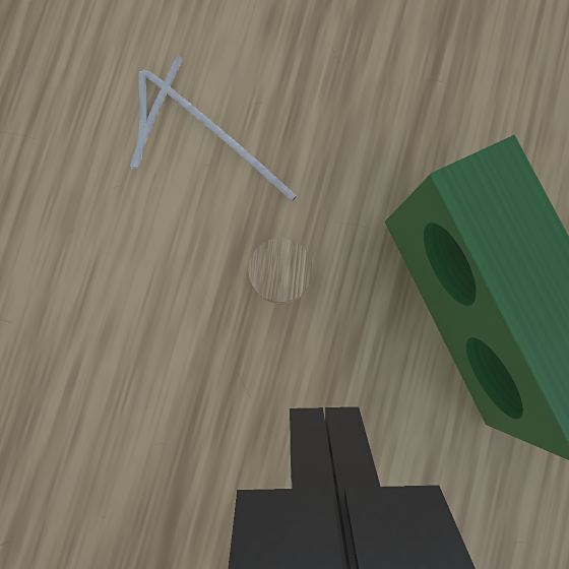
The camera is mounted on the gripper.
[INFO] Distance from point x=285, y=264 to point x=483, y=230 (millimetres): 113
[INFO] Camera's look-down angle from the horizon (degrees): 84
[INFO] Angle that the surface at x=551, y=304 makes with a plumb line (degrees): 90
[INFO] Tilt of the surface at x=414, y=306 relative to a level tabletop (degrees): 0
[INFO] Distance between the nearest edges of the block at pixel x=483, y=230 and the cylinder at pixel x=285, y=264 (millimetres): 56
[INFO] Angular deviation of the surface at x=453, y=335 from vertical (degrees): 0
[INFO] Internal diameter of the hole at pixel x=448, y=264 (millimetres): 46
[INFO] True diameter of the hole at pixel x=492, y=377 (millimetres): 47
